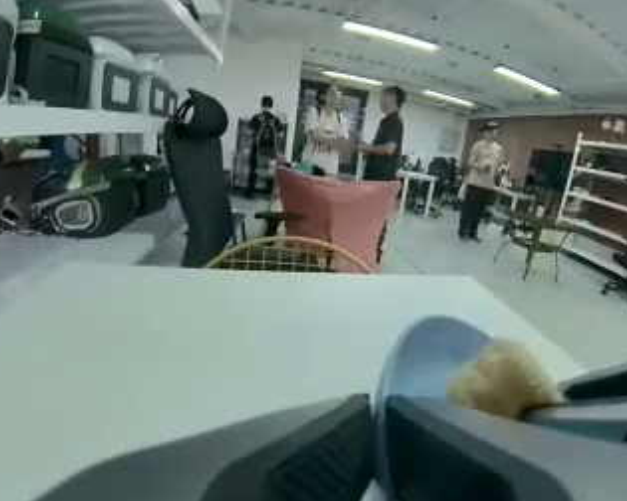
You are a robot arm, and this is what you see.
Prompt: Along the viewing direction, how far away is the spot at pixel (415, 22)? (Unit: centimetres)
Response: approximately 326.2 centimetres

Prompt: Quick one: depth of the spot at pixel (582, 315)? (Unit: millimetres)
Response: approximately 2052 millimetres

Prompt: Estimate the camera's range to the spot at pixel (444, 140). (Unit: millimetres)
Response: approximately 5256 millimetres

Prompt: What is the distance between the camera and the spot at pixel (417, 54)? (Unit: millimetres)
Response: approximately 4339 millimetres

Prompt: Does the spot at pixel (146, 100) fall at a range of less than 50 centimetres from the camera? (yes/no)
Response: no

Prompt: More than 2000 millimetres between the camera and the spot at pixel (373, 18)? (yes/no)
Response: yes

